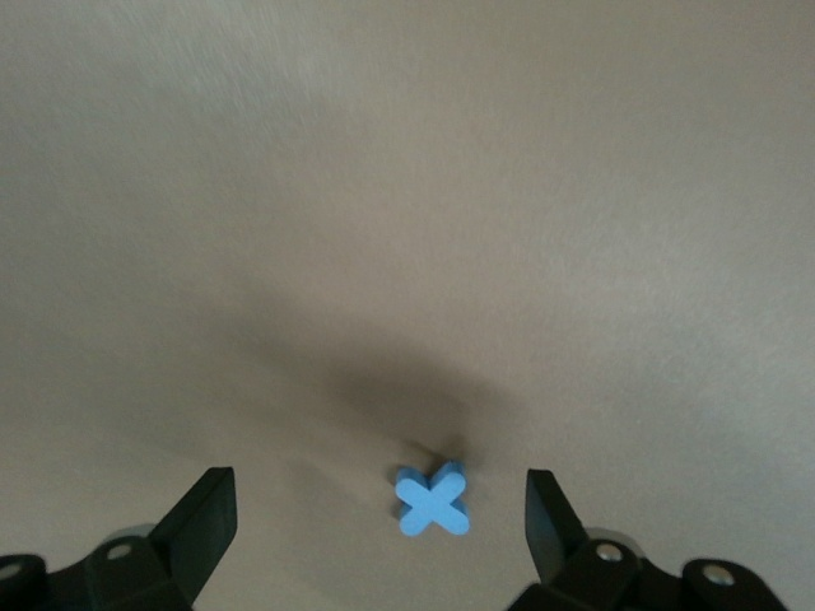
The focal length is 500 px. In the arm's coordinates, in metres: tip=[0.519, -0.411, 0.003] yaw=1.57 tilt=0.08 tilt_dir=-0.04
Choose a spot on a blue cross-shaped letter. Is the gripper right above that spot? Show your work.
Blue cross-shaped letter: at (432, 500)
Where the gripper would land: (382, 481)
Offset right in the image ≈ 0.018 m
Offset up in the image ≈ -0.004 m
Image right, in the arm's axes = (cos(yaw), sin(yaw)) = (cos(1.57), sin(1.57)) = (0.001, 1.000)
Image up, in the arm's axes = (-sin(yaw), cos(yaw)) = (-1.000, 0.001)
Move = offset right × image right + offset up × image up = 0.018 × (0.001, 1.000) + (-0.004) × (-1.000, 0.001) = (0.004, 0.018) m
Target = tip + move = (0.519, -0.411) + (0.004, 0.018) = (0.523, -0.393) m
Distance to move = √(0.004² + 0.018²) = 0.018 m
Lined up (within 0.02 m)? 0.018 < 0.02, so yes
